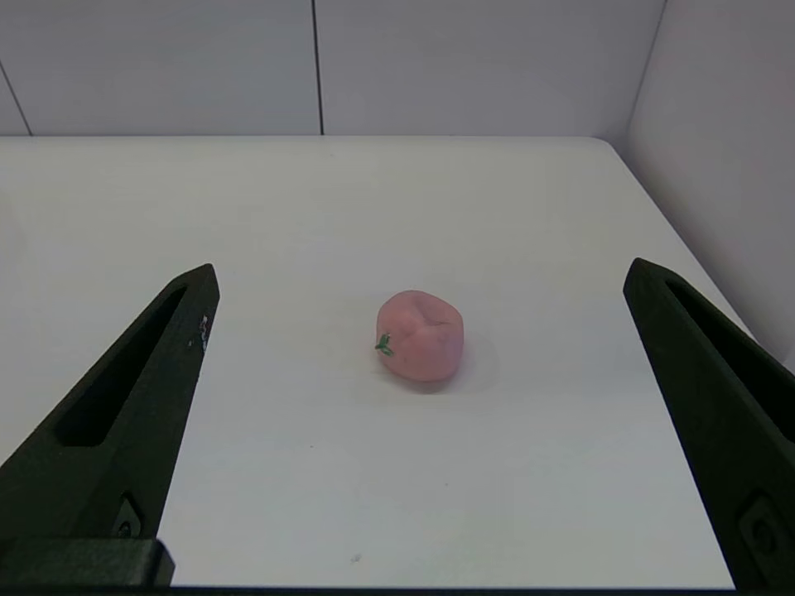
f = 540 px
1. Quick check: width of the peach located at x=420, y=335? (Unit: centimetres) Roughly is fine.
~5 centimetres
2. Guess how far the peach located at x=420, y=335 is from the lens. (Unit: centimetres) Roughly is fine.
~31 centimetres
